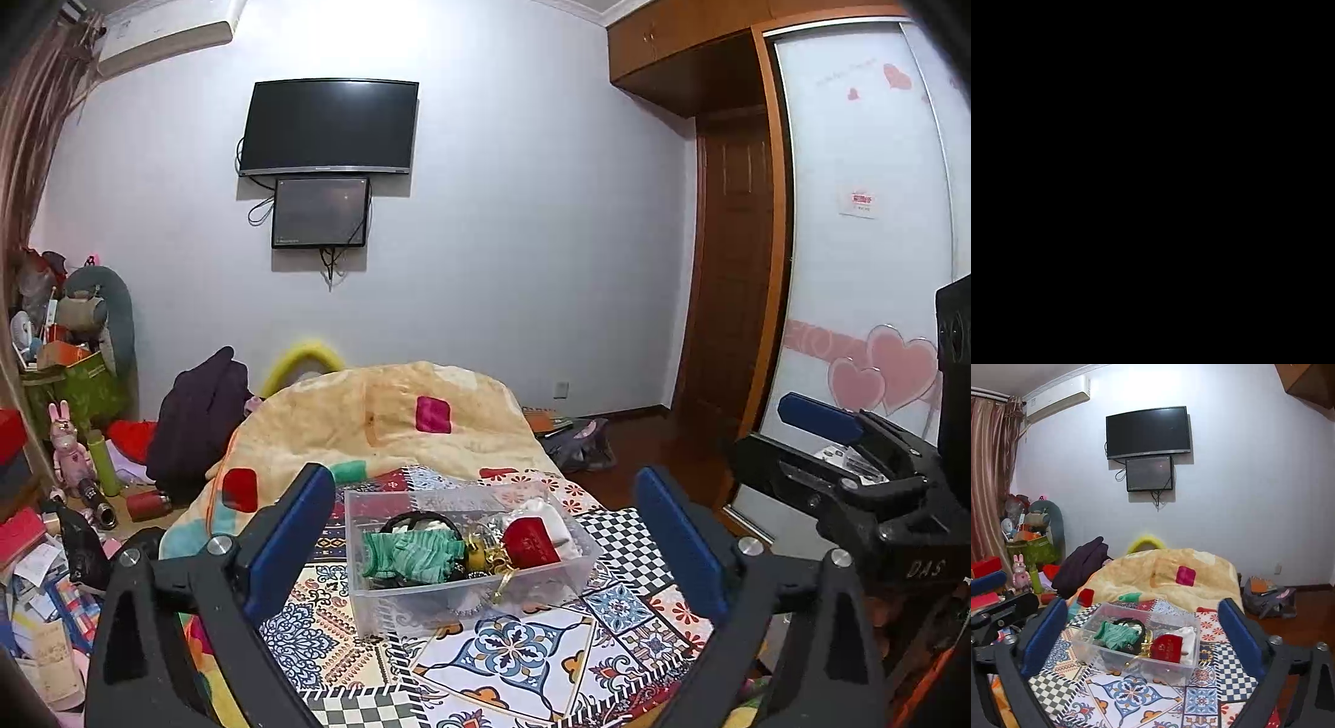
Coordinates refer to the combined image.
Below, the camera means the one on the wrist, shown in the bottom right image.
In this image, the depth of the white cloth at (1188, 635) is roughly 0.37 meters.
In camera coordinates, the bag at (1269, 597) has a depth of 1.21 meters.
The estimated depth of the yellow quilt at (1165, 572) from the camera is 0.85 meters.
Along the optical axis, the spot at pixel (1011, 499) is offset behind the patterned cloth at (1135, 692) by 1.38 meters.
The distance between the lens and the red pouch at (1167, 647) is 0.33 meters.
Looking at the spot at pixel (1240, 421) and the spot at pixel (1067, 483), the one further back is the spot at pixel (1067, 483).
